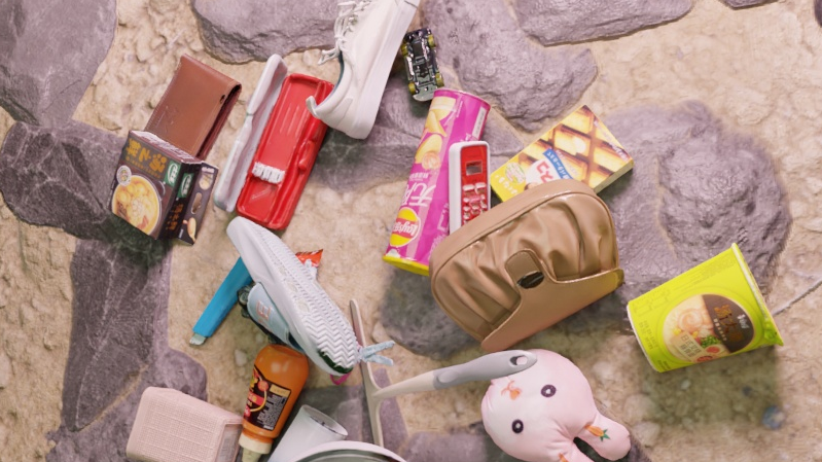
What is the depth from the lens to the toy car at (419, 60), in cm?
114.8
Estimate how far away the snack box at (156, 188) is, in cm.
123.9
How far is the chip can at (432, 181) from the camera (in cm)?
110.2
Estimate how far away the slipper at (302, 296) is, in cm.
110.8
